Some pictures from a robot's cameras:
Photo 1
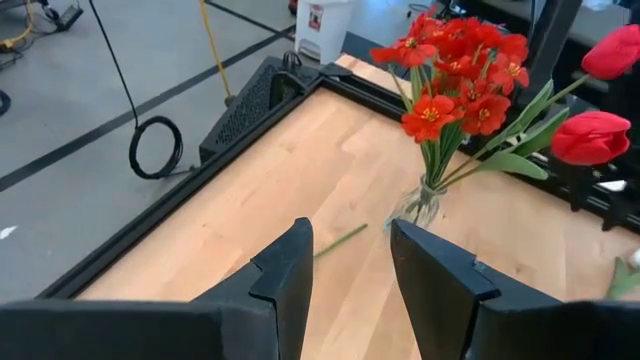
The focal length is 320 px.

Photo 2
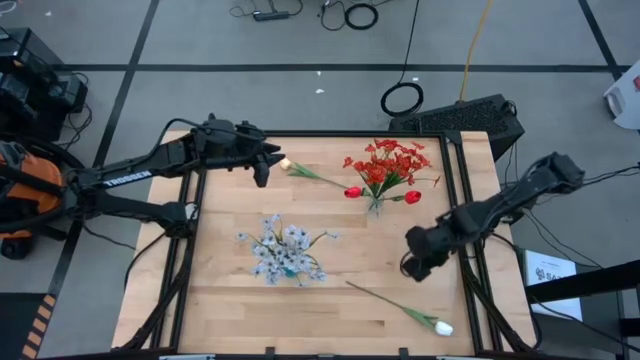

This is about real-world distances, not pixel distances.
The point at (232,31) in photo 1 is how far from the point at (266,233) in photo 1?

2.741 meters.

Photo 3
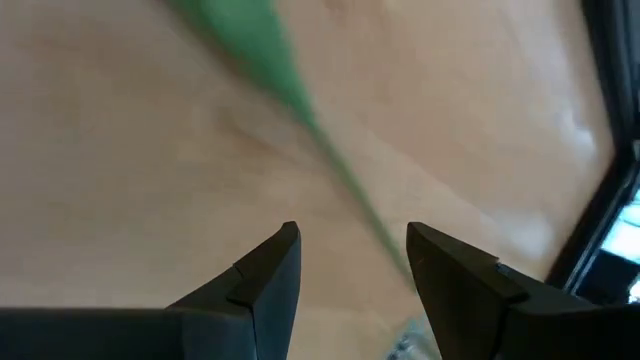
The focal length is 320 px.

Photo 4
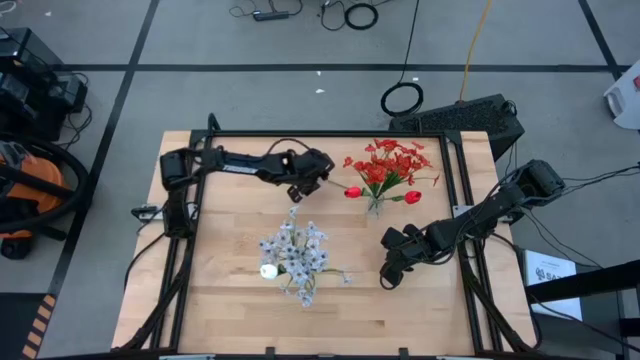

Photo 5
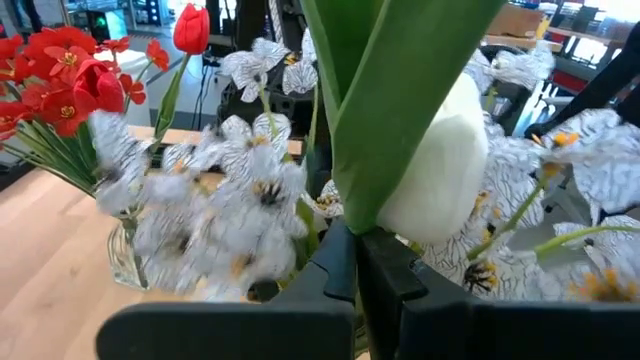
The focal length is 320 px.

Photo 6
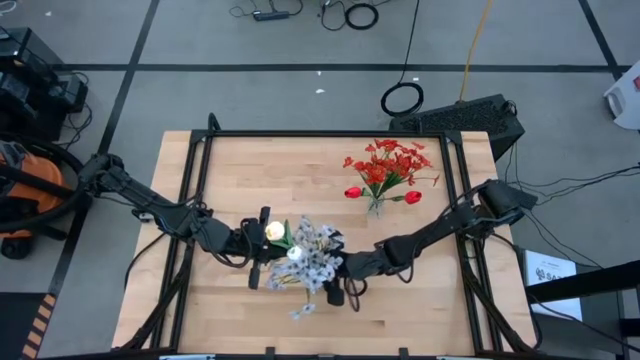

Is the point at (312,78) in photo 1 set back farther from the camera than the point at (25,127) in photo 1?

No.

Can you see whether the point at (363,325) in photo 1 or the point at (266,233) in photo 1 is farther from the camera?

The point at (266,233) in photo 1.

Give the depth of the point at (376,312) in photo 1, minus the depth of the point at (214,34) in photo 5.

-0.745 meters.

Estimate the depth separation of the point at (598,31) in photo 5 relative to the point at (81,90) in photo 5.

2.936 meters.

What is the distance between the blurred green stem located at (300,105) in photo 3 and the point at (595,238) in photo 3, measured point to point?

0.484 meters.

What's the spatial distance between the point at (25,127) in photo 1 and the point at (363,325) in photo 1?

2.038 meters.

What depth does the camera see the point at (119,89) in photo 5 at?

0.195 meters.

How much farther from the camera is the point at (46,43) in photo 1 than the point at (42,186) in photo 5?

1.563 meters.

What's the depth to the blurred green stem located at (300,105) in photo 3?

0.133 meters.

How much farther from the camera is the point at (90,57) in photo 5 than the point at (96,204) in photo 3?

0.170 meters.

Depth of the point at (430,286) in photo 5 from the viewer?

0.064 meters.

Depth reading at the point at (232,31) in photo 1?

2.730 meters.

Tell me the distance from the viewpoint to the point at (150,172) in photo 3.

0.110 meters.

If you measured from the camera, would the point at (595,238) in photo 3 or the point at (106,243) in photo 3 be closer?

The point at (106,243) in photo 3.

